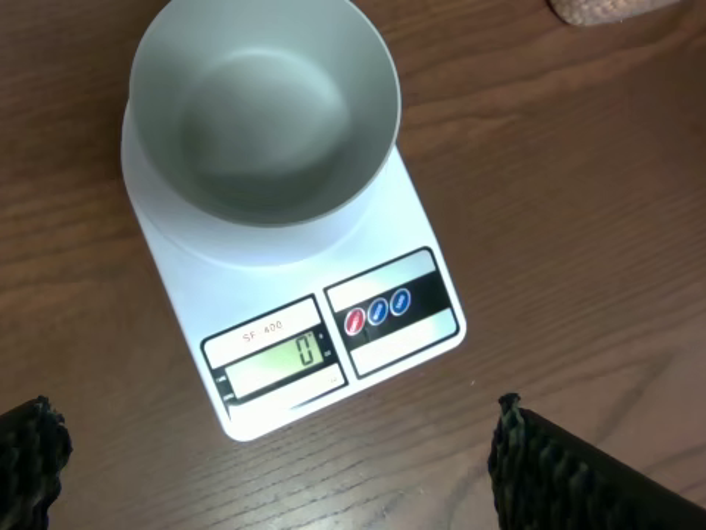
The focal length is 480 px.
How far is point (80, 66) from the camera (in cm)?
28.6
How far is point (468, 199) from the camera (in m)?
0.304
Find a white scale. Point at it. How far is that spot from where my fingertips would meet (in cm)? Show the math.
Where the fingertips would meet: at (278, 435), depth ≈ 9.5 cm
White scale: at (316, 301), depth ≈ 26.5 cm
Ahead = object depth - fingertip depth = 26.5 - 9.5 = 17.0 cm
Right of the fingertips ≈ 1.9 cm
Down from the fingertips ≈ -1.4 cm
Total distance = √(ahead² + right² + down²) = √(17.0² + 1.9² + (-1.4)²) = 17.2 cm
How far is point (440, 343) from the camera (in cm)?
27.6
